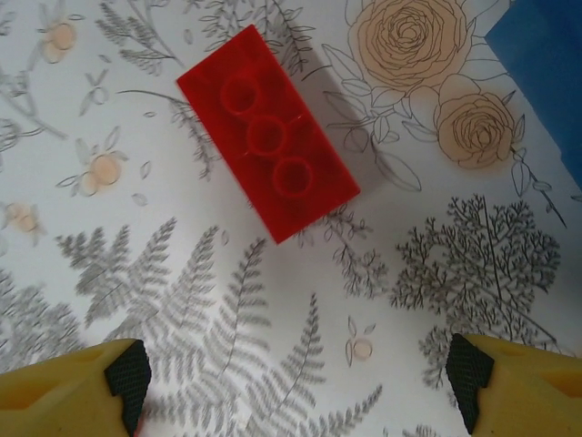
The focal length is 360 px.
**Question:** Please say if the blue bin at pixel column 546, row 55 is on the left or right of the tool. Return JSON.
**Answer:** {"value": "right"}

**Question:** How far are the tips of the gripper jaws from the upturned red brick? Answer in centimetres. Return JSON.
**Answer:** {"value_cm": 6.4}

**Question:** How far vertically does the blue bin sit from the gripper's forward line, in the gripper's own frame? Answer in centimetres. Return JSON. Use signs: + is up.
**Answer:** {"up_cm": 7.1}

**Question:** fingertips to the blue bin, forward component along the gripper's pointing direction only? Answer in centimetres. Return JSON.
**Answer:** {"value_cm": 2.6}

